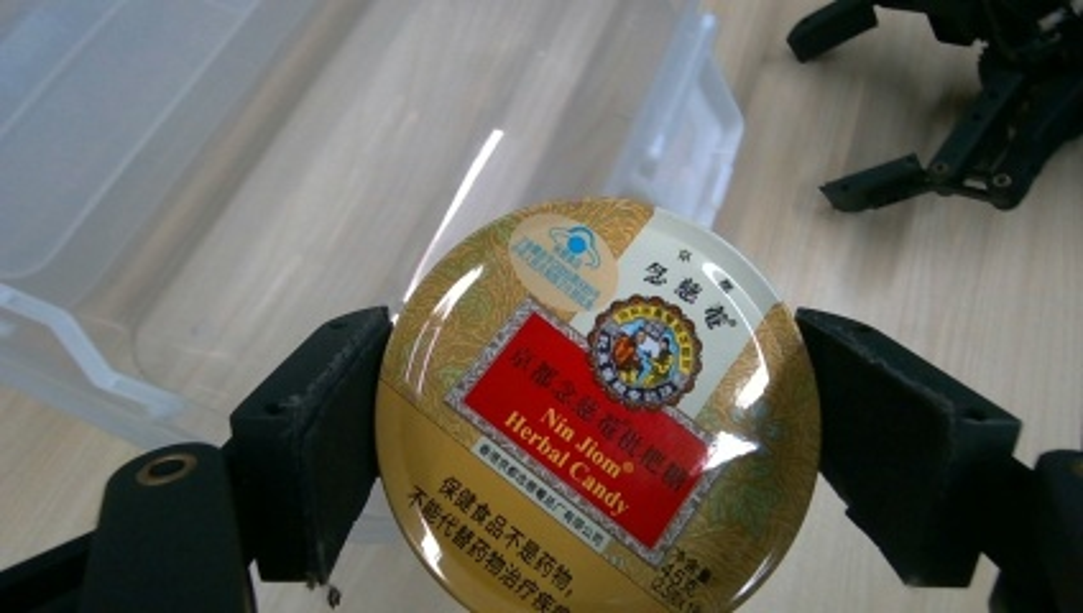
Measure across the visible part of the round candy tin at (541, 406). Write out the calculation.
True size ≈ 6.6 cm
Endpoints: (379, 406), (816, 406)
Apparent size = 816 − 379 = 437 px
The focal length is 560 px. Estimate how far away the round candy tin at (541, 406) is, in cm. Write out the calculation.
Depth = focal length × true size ÷ apparent size = 560 × 6.6 ÷ 437 = 8.5 cm
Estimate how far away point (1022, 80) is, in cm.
22.2
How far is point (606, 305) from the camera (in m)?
0.084
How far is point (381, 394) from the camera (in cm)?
8.3
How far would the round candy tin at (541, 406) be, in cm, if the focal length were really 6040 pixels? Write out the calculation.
Depth = focal length × true size ÷ apparent size = 6040 × 6.6 ÷ 437 = 91.2 cm
